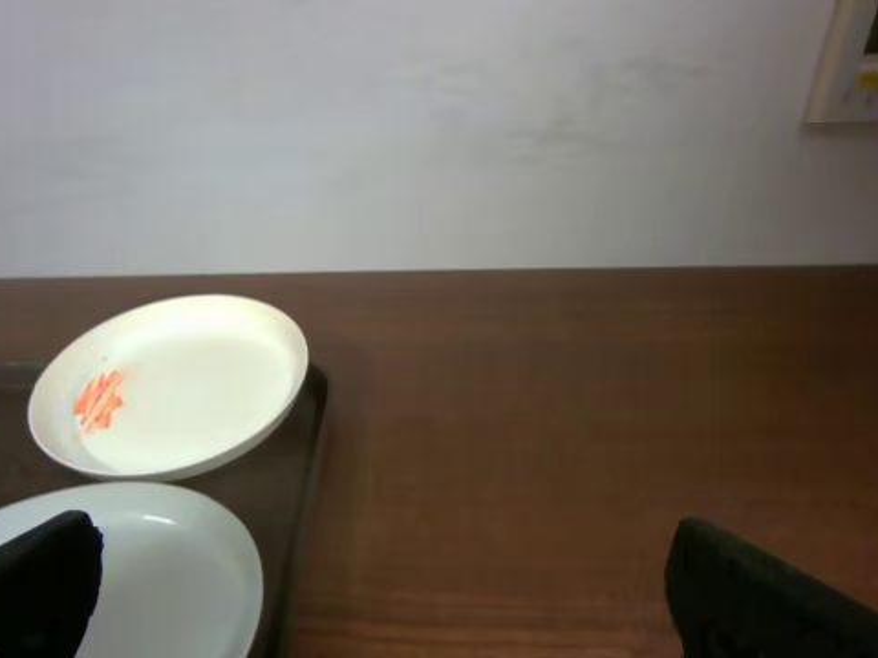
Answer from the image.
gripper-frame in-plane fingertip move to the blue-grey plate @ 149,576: Left 0.117 m, down 0.165 m.
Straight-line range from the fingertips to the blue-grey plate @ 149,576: 0.249 m.
